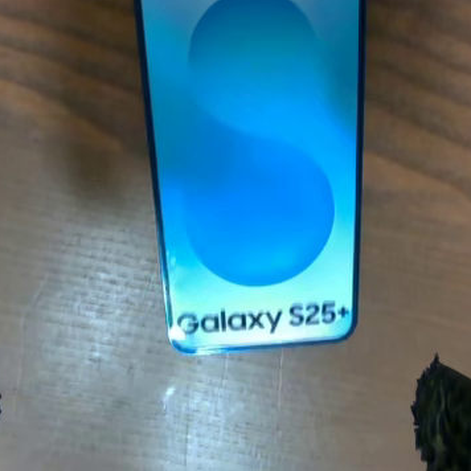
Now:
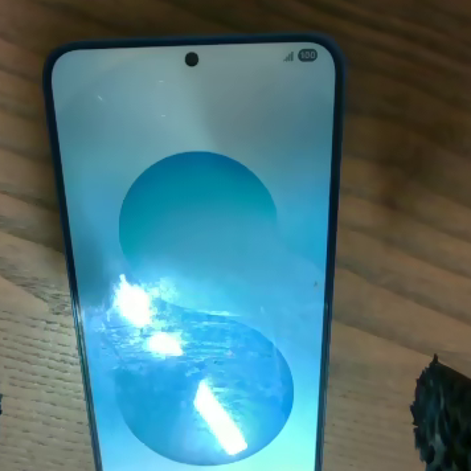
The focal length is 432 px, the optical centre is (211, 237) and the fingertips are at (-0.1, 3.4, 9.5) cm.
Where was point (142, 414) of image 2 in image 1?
[206, 237]
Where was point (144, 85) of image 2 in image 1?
out of view
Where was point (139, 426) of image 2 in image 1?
[204, 250]
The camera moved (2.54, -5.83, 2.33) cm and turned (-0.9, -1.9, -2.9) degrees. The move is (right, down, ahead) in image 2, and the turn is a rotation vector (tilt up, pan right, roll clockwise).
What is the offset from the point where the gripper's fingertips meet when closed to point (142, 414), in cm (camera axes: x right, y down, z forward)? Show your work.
Match in image 1: (206, 237)
Lens distortion: small
Without the rotation = (206, 237) rotated by (0.9, 1.9, 2.9) degrees = (220, 230)
Disparity in y = 230 - 414 = -184 px
Pixels from centre = 230 - 237 = -7 px
Depth = (focal length · move down - pixels from centre · move ahead) / disparity = (432 · (-5.83) - (-7) · 2.33) / (-184) = (-2518.56 - (-16.31)) / (-184) = -2502.25 / (-184) = 13.6 cm
Right of the camera = (x - centre x) · depth / focal length = (142 - 211) · 13.6 / 432 = -2.2 cm
Down from the camera = (y - centre y) · depth / focal length = (414 - 237) · 13.6 / 432 = 5.6 cm
From the fingertips = (right, down, depth) - fingertips = (-2.2, 5.6, 13.6) - (-0.1, 3.4, 9.5) = (-2.1, 2.2, 4.1) cm
Between the fingers? no
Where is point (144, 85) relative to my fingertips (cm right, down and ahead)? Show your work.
Match in image 1: out of view, so can't triangulate
Estimated depth ≈ 10.6 cm
Right of the camera = (x - centre x) · depth / focal length = (144 - 211) · 10.6 / 432 = -1.6 cm
Down from the camera = (y - centre y) · depth / focal length = (85 - 237) · 10.6 / 432 = -3.7 cm
From the fingertips = (right, down, depth) - fingertips = (-1.6, -3.7, 10.6) - (-0.1, 3.4, 9.5) = (-1.5, -7.1, 1.1) cm
Between the fingers? no
